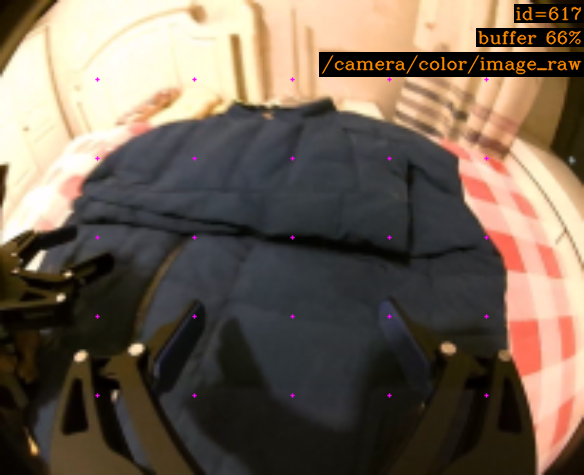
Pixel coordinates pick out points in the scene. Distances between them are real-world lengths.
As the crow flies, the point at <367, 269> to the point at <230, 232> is ten centimetres.
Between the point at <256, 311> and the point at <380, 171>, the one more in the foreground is the point at <256, 311>.
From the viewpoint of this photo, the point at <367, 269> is fourteen centimetres away.
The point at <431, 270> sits fourteen centimetres from the camera.
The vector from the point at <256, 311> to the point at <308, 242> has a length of six centimetres.
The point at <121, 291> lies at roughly fourteen centimetres from the camera.
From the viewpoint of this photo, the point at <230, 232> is seventeen centimetres away.
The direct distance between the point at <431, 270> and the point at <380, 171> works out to nine centimetres.
